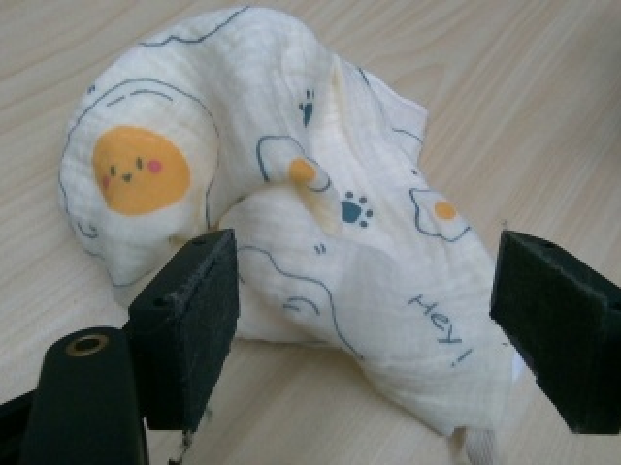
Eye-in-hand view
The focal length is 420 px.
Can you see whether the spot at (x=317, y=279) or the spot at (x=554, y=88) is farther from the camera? The spot at (x=554, y=88)
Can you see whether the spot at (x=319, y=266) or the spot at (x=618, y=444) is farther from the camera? The spot at (x=618, y=444)
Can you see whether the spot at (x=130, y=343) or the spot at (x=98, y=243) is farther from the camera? The spot at (x=98, y=243)
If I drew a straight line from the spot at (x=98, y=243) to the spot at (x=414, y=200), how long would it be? 0.122 meters
